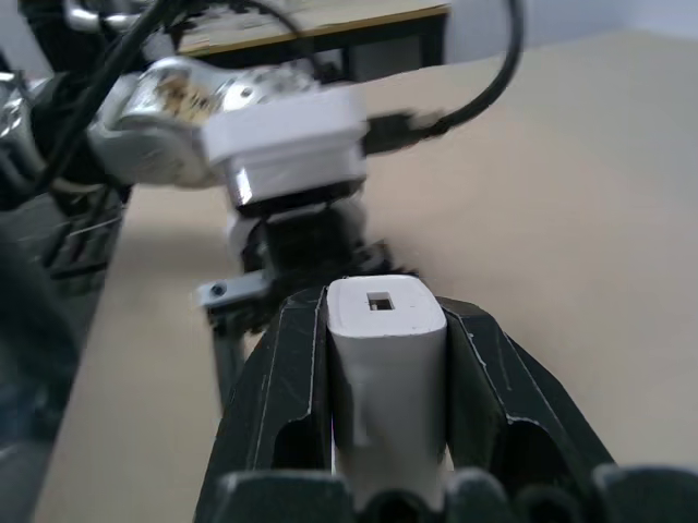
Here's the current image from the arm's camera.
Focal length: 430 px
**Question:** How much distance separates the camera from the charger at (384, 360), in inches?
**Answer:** 2.8in.

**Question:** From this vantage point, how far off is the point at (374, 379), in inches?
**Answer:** 2.9in.

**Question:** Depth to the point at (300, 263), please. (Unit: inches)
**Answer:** 6.3in.

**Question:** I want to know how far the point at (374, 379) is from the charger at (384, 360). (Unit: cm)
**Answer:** 0.4cm.

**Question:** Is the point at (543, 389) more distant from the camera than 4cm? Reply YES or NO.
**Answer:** YES.

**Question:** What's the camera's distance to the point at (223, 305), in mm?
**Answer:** 156mm.

